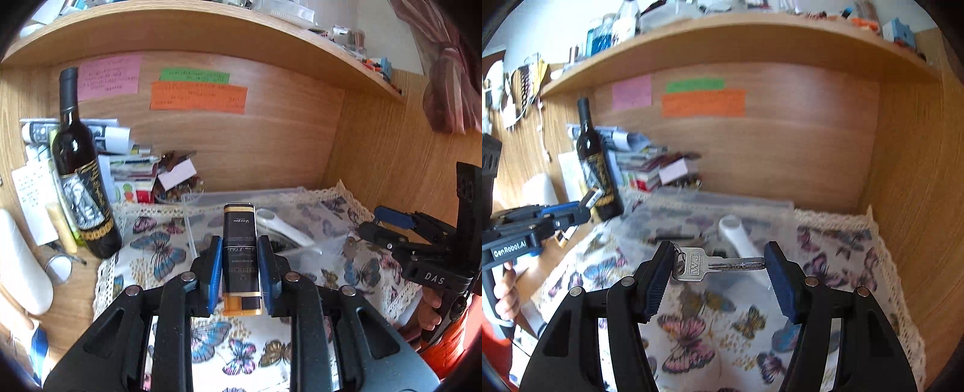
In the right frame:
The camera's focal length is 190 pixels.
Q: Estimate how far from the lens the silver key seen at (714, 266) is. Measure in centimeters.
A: Roughly 11.3 centimeters
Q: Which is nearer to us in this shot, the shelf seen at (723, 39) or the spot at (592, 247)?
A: The shelf seen at (723, 39)
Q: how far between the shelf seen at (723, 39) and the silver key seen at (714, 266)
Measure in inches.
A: Roughly 10.3 inches
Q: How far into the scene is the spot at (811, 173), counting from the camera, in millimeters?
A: Roughly 392 millimeters
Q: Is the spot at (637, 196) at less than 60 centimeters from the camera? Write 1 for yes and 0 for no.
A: 1
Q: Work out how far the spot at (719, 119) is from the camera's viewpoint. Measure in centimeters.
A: Roughly 39.2 centimeters
